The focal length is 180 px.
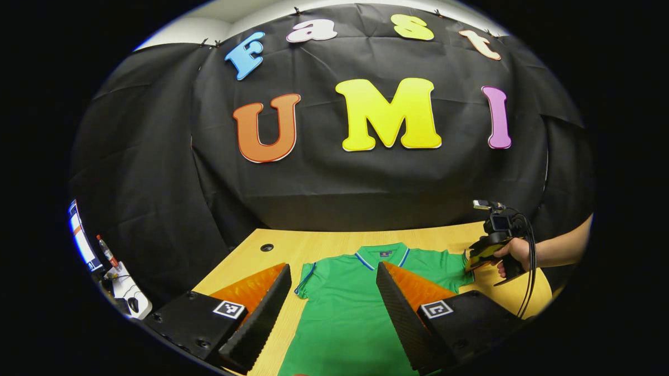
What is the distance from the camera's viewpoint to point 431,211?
0.387 metres

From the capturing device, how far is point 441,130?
32.2 centimetres

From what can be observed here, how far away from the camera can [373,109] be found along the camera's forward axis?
0.335m

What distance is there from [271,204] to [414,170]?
14.16 inches

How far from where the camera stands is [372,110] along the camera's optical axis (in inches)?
13.21

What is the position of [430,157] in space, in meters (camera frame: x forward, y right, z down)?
(0.345, 0.210, -0.078)

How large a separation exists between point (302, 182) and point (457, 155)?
0.372 metres

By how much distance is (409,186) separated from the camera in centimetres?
37.5

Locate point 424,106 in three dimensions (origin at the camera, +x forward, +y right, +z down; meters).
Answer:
(0.314, 0.193, -0.203)

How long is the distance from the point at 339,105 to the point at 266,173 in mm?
247

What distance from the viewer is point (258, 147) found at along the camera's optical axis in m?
0.396

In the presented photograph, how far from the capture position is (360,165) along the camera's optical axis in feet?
1.231

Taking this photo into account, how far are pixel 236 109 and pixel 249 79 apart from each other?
0.324 ft

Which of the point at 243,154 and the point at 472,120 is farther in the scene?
the point at 243,154

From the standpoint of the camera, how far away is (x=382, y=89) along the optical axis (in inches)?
12.51

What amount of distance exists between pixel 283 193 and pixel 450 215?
16.85 inches

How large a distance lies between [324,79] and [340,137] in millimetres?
160

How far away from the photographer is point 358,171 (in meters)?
0.380

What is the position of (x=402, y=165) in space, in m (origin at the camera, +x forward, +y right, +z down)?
(0.361, 0.147, -0.056)

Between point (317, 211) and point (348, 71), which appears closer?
point (348, 71)
